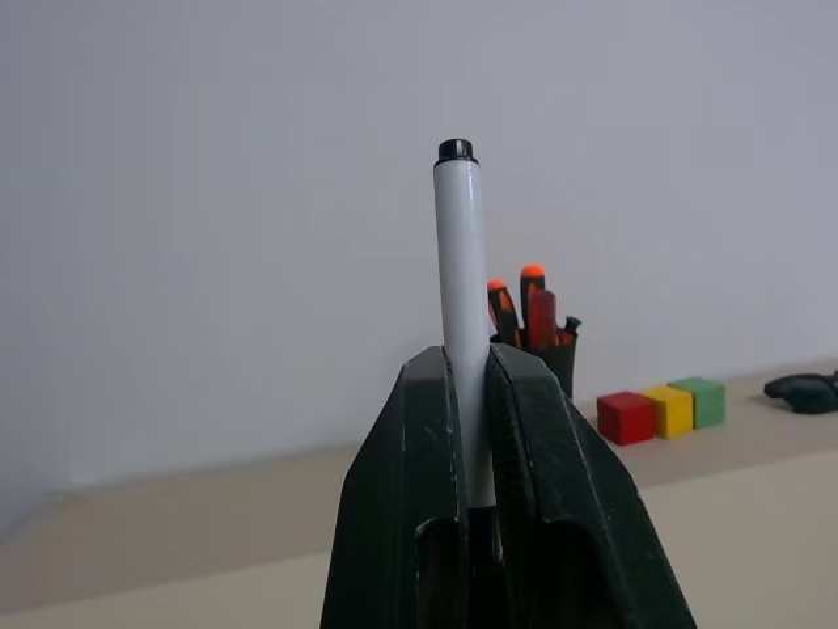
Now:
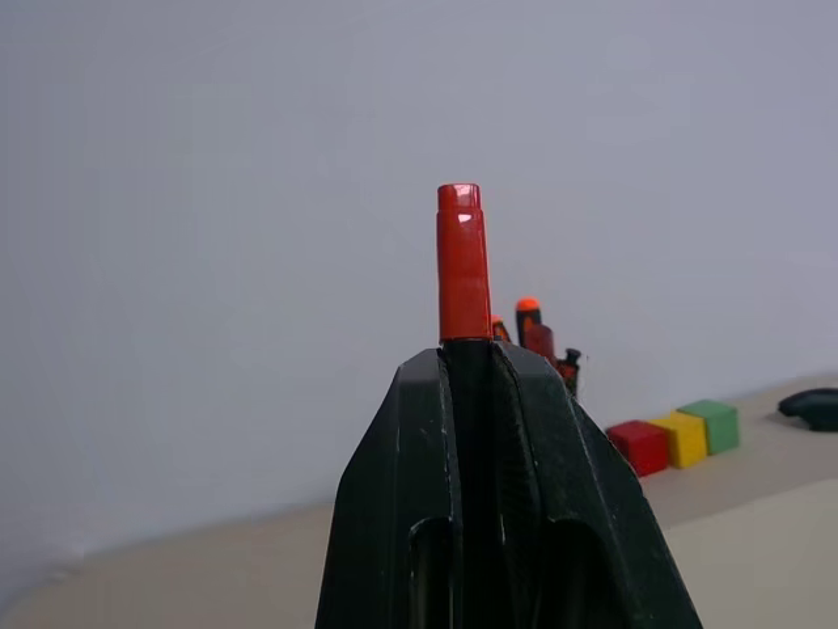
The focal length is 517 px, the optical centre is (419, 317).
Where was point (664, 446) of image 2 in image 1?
[652, 416]
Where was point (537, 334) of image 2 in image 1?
[540, 300]
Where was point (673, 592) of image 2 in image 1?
on the gripper
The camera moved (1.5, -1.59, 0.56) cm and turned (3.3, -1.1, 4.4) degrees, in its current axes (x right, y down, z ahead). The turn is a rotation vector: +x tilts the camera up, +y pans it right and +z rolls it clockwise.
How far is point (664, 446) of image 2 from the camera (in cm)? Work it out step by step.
Match in image 1: (652, 416)
Lens distortion: small
Corrected for the turn = (652, 416) rotated by (-3.3, 1.1, -4.4) degrees = (675, 429)
Parallax in y = 429 - 446 = -17 px
Pixels from centre = 429 - 317 = 112 px
Depth = (focal length * move down - pixels from centre * move ahead) / parallax = (517 * (-1.59) - 112 * 0.56) / (-17) = (-822.03 - 62.72) / (-17) = -884.75 / (-17) = 52.0 cm
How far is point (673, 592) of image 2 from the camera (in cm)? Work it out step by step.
Match in image 1: it moves with the camera, so can't triangulate
Depth ≈ 5.4 cm
